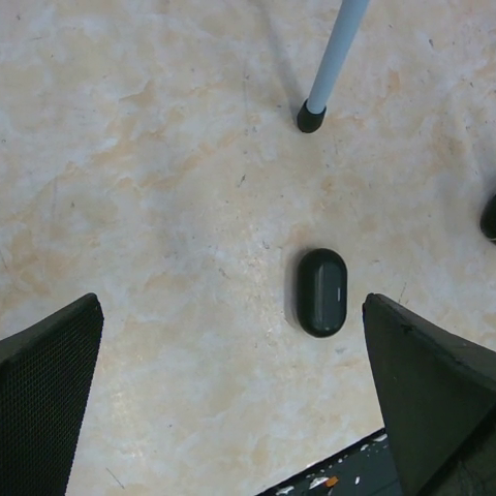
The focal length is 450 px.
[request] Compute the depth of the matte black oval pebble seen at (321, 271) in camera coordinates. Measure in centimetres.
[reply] Looks like 33 cm.
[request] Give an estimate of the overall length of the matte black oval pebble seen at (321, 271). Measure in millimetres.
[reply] 65 mm.
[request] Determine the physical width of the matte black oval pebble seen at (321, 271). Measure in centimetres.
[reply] The matte black oval pebble seen at (321, 271): about 4 cm.
